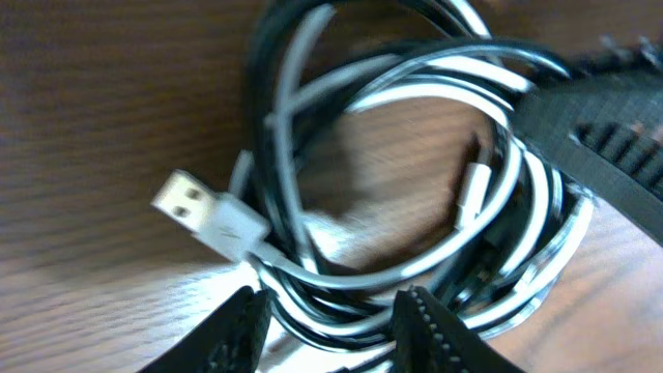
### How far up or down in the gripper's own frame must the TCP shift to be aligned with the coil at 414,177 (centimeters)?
up: 2.2 centimeters

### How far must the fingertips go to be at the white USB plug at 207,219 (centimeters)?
4.2 centimeters

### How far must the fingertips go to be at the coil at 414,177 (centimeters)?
5.5 centimeters

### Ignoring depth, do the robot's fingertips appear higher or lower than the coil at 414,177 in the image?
lower

